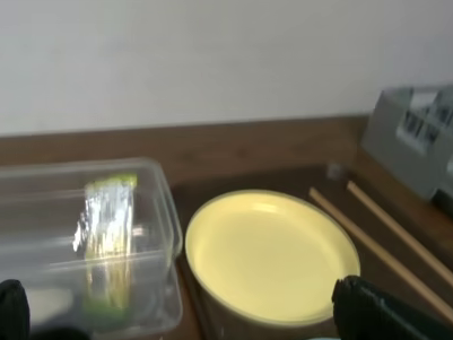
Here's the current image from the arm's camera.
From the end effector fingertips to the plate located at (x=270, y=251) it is 342 mm.
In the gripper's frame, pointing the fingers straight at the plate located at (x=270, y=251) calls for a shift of 104 mm to the right and 195 mm down.
